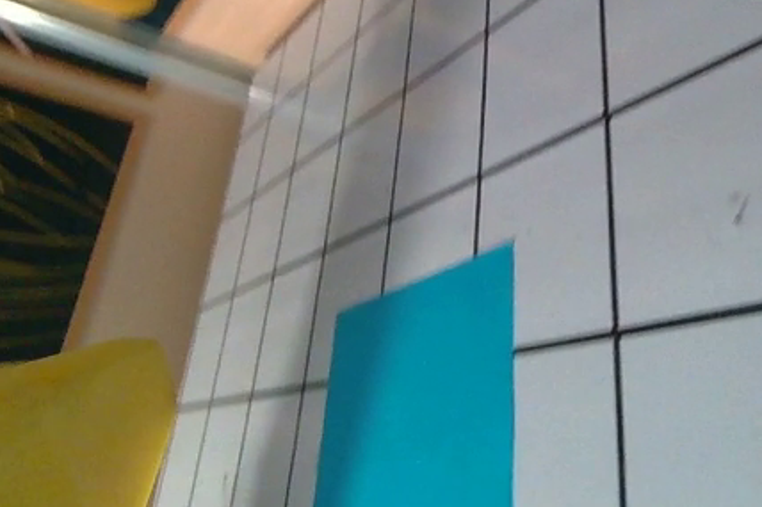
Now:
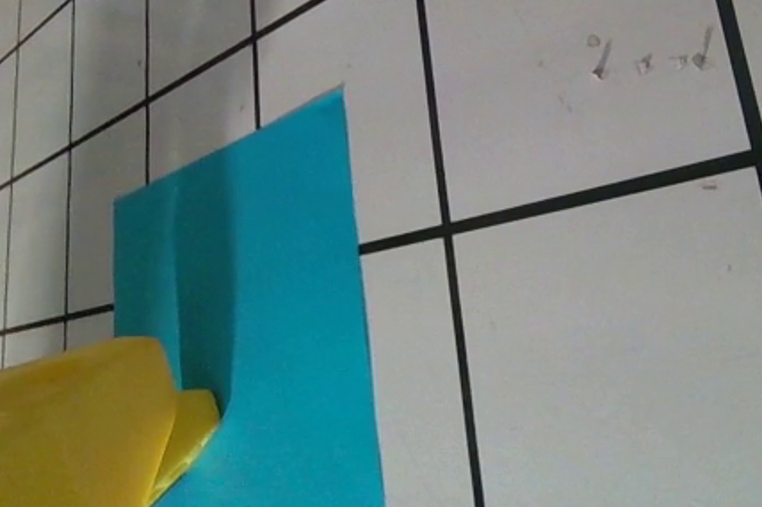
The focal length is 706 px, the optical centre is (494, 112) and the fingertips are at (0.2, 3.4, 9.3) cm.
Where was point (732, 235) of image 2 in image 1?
out of view
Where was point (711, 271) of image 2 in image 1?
out of view
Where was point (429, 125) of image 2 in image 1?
[608, 251]
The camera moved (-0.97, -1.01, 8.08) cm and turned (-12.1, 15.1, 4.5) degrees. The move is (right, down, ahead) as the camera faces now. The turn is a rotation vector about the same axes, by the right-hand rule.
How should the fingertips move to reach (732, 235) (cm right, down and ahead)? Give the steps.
Same point in image 1: out of view, so can't triangulate
Estimated depth ≈ 16.3 cm
Right of the camera = (x − centre x) × depth / focal length = (732 − 494) × 16.3 / 706 = 5.5 cm
Down from the camera = (y − centre y) × depth / focal length = (235 − 112) × 16.3 / 706 = 2.8 cm
Offset = (right, down, depth) − fingertips = (5.5, 2.8, 16.3) − (0.2, 3.4, 9.3) = (5.3, -0.6, 7.0) cm
If I closed now, would that point be between the fingertips? no
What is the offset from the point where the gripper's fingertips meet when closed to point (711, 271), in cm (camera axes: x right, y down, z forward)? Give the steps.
Same point in image 1: out of view, so can't triangulate
Estimated depth ≈ 16.6 cm
Right of the camera = (x − centre x) × depth / focal length = (711 − 494) × 16.6 / 706 = 5.1 cm
Down from the camera = (y − centre y) × depth / focal length = (271 − 112) × 16.6 / 706 = 3.7 cm
Offset = (right, down, depth) − fingertips = (5.1, 3.7, 16.6) − (0.2, 3.4, 9.3) = (4.9, 0.3, 7.3) cm
If I closed now, would that point be between the fingertips? no
